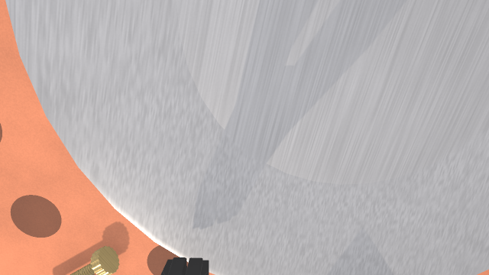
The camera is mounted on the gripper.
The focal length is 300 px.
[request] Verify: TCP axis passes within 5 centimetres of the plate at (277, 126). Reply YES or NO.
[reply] NO
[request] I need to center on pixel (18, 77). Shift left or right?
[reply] left
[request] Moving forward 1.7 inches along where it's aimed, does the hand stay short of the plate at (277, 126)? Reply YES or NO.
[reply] NO
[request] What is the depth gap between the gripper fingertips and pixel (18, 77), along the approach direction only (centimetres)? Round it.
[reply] 3 centimetres
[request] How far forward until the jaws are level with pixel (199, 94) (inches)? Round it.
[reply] 1 inch
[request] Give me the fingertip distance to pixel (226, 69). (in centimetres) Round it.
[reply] 9 centimetres
